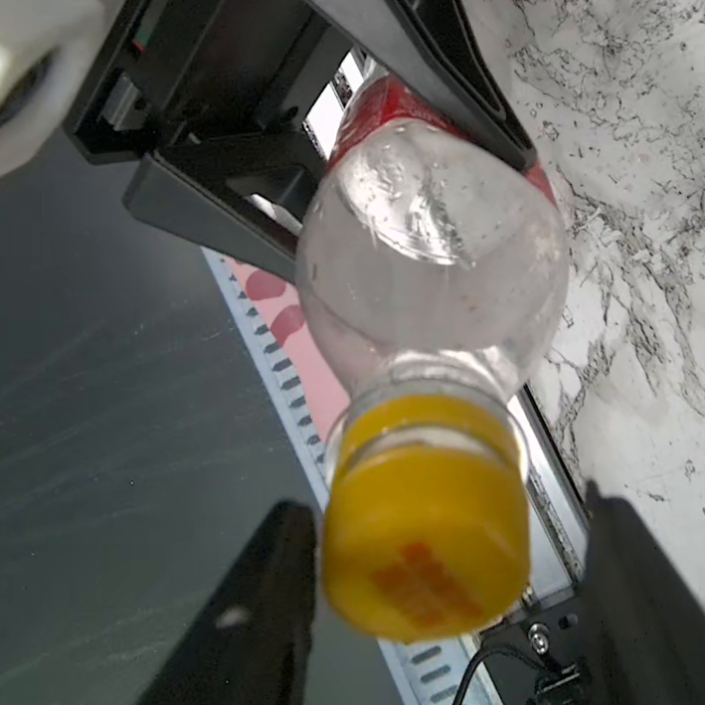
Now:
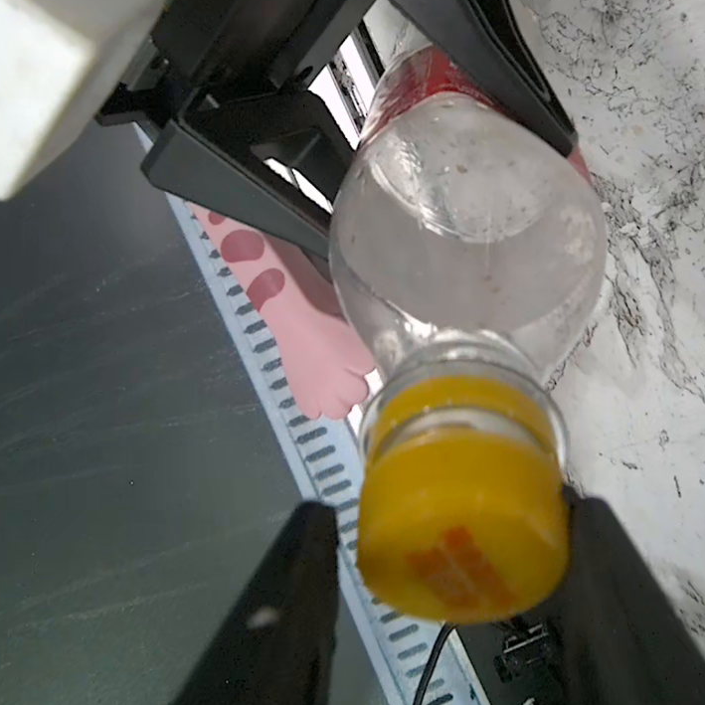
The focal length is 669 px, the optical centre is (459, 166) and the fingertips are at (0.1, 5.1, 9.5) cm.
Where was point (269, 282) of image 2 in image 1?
[291, 319]
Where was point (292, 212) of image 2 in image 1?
[271, 244]
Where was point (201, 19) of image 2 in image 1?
[174, 58]
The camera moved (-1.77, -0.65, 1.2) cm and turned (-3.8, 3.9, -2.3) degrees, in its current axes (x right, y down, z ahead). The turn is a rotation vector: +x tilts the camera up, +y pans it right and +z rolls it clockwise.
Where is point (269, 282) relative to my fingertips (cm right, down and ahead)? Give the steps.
Match in image 1: (291, 319)
Lens distortion: small
Corrected for the turn = (291, 319) rotated by (3.8, -3.9, 2.3) degrees = (239, 268)
Shift in x = 239 - 269 = -30 px
Pixels from centre = 239 - 459 = -220 px
Depth = (focal length * move right - pixels from centre * move ahead) / shift = (669 * (-1.77) - (-220) * 1.2) / (-30) = (-1184.13 - (-264)) / (-30) = -920.13 / (-30) = 30.7 cm
Right of the camera ~ -8.8 cm
Down from the camera ~ 4.9 cm
Offset = (right, down, depth) - fingertips = (-8.8, 4.9, 30.7) - (0.1, 5.1, 9.5) = (-8.9, -0.2, 21.2) cm
Between the fingers? no
